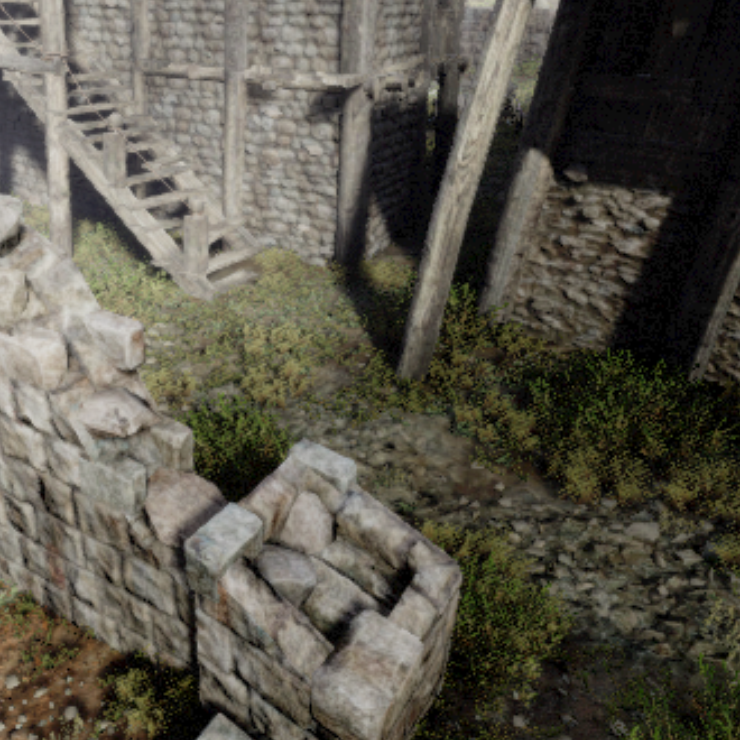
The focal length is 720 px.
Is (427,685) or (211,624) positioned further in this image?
(427,685)

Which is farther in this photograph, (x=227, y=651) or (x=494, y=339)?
(x=494, y=339)

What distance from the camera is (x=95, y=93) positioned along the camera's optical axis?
13155mm

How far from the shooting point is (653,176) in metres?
9.91

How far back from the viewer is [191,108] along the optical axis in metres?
13.6

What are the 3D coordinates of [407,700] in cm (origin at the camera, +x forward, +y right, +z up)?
(456, 19, -201)

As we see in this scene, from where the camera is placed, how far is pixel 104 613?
589 cm

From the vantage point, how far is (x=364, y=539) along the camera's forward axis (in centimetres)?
523

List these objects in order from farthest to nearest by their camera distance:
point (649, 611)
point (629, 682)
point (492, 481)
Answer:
point (492, 481) → point (649, 611) → point (629, 682)

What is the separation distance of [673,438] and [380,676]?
566 centimetres

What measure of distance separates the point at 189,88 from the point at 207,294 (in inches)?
173

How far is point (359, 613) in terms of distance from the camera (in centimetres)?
465

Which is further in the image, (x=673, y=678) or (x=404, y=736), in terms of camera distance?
(x=673, y=678)

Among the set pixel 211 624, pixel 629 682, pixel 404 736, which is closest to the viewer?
pixel 211 624

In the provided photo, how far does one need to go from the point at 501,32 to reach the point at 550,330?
4447mm

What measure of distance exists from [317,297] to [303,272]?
1.07 m

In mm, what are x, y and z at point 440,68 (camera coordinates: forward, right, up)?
(15189, 1376, 6299)

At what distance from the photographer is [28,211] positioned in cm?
1616

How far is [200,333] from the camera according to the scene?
11.2 metres

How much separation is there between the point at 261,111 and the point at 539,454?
8.08 meters

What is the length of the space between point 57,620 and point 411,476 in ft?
13.2

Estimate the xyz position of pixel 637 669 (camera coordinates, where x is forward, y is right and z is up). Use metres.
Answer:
(5.92, 1.94, -2.23)

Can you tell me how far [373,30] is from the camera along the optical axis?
1162 cm
